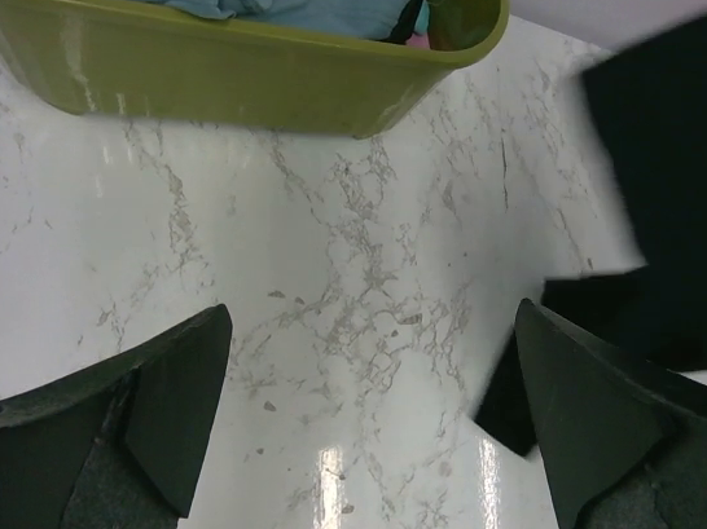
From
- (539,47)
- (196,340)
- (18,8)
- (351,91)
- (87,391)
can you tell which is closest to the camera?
(87,391)

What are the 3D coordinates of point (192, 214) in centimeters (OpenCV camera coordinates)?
(-13.4, -4.2, 42.9)

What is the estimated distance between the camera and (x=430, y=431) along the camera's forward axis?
0.45 m

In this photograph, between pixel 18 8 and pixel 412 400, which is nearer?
pixel 18 8

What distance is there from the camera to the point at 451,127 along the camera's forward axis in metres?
0.55

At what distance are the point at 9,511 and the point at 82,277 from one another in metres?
0.36

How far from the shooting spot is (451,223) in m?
0.51

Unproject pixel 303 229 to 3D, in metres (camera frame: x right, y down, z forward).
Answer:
(-0.044, -0.032, 0.459)

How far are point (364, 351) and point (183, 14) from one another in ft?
0.96

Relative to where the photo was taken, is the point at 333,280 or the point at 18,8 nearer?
the point at 18,8

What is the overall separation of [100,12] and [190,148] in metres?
0.17

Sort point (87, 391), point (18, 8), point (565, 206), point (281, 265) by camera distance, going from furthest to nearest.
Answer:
point (565, 206)
point (281, 265)
point (18, 8)
point (87, 391)

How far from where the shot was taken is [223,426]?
0.40 meters

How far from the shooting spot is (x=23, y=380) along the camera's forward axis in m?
0.36

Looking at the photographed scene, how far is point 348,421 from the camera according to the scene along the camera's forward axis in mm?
430

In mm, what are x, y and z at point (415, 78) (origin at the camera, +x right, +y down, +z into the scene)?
(46, -139, 373)

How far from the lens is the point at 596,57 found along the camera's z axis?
0.66m

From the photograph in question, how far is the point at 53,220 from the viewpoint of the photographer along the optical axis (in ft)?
1.29

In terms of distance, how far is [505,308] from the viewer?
0.51 m

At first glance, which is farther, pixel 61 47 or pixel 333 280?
pixel 333 280

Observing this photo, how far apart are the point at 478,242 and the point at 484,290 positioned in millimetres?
51

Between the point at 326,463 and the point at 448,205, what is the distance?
0.27m

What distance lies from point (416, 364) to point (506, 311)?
11.8cm
